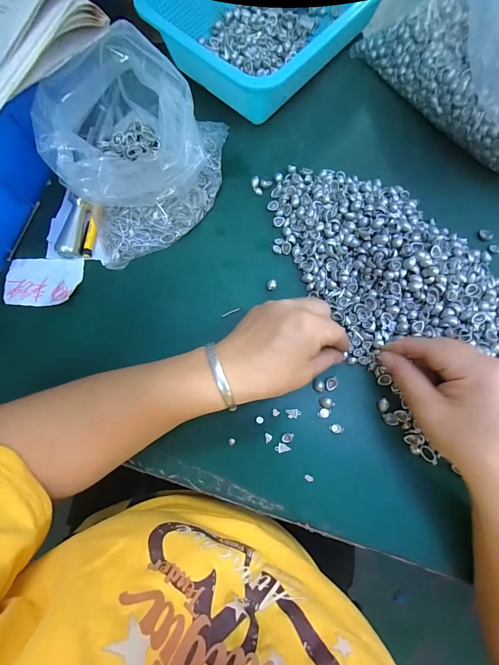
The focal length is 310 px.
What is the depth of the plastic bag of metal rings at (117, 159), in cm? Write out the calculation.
Edges: (61, 67), (193, 229)
Physical size: about 20.0 cm
Size in the image = sqrt((193 - 61)^2 + (229 - 67)^2) = 209 px
Depth = focal length * physical size / size in the image = 310 * 20.0 / 209 = 29.7 cm
